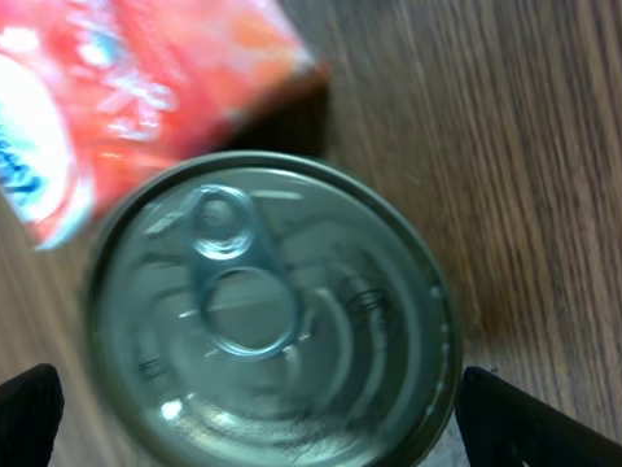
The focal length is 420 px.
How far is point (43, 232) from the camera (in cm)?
9.4
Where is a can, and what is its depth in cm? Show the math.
Position in the image: (276, 339)
Edges: (87, 309), (455, 309)
Span in pixels = 455 - 87 = 368 px
True span ≈ 7.6 cm
Depth = focal length × true span / span in pixels = 420 × 7.6 / 368 = 8.7 cm
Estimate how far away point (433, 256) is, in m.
0.10
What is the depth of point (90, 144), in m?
0.09
